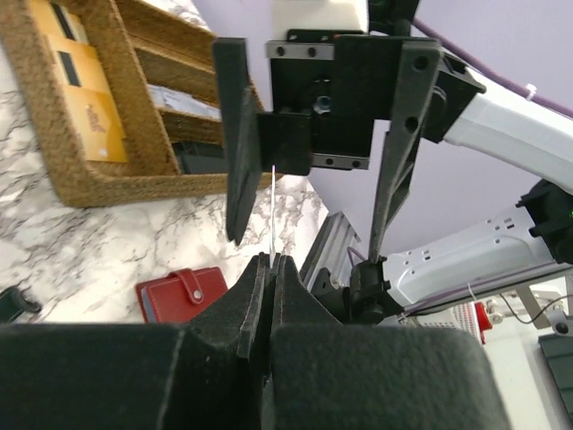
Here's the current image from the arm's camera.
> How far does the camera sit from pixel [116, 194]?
approximately 0.335 metres
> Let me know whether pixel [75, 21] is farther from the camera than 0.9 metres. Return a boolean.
false
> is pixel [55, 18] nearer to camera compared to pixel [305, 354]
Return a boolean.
false
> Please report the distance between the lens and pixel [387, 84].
approximately 0.214 metres
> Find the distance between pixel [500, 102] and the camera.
approximately 0.290 metres
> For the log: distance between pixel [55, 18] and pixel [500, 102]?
approximately 0.469 metres
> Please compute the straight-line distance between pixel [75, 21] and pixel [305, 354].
approximately 0.524 metres
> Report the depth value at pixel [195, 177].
approximately 0.394 metres
